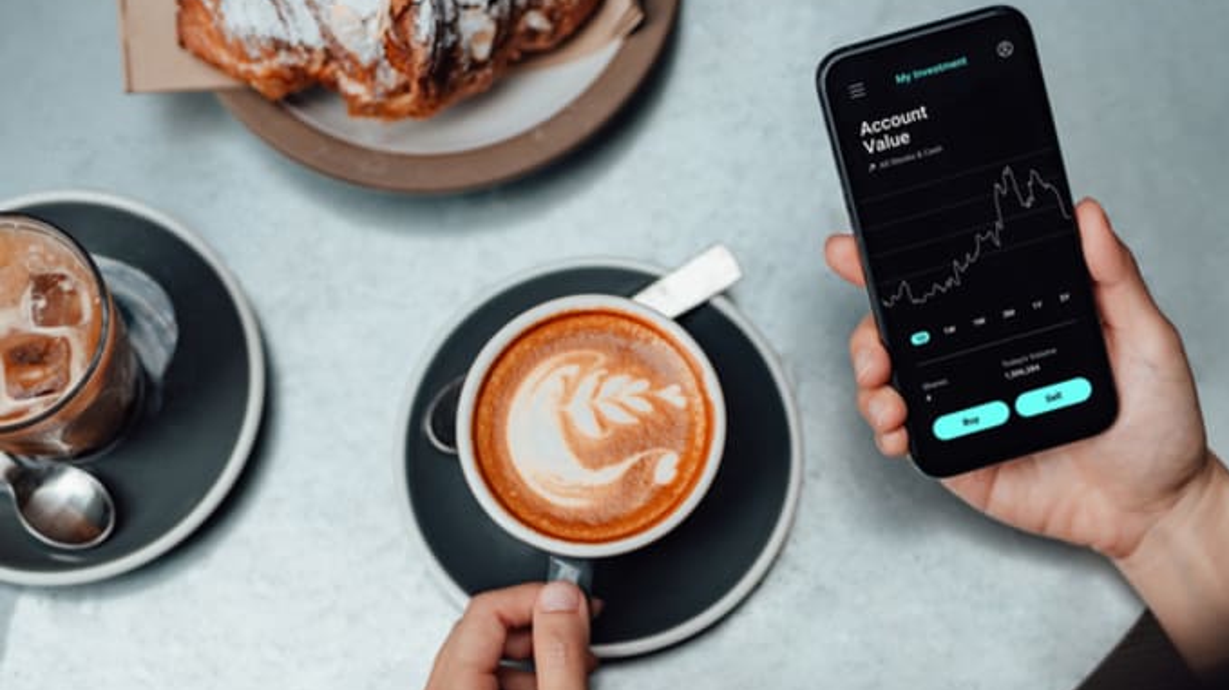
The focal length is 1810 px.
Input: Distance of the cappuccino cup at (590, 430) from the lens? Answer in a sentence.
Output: The distance from the camera to the cappuccino cup at (590, 430) is 665 millimetres.
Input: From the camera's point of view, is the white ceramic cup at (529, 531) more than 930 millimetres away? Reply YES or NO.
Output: NO
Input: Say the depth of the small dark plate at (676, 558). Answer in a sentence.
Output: The distance between the camera and the small dark plate at (676, 558) comes out to 677 millimetres.
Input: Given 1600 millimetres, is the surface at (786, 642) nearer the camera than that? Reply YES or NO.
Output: YES
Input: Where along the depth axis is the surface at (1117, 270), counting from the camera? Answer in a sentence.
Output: Measured from the camera, the surface at (1117, 270) is 645 millimetres away.
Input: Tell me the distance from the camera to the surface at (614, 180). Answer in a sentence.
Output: The depth of the surface at (614, 180) is 720 millimetres.
